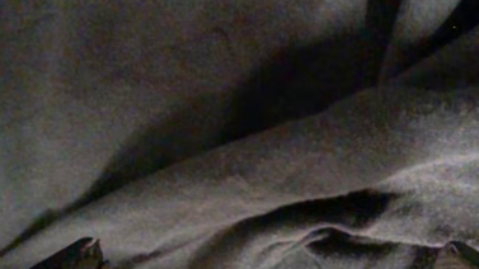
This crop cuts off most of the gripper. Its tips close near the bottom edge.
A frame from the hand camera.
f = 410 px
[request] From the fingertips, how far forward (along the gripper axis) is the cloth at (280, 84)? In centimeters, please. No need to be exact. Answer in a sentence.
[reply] For the fingertips to be even with the cloth at (280, 84), the arm must advance 5 centimeters.
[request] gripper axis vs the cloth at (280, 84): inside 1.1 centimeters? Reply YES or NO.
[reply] NO
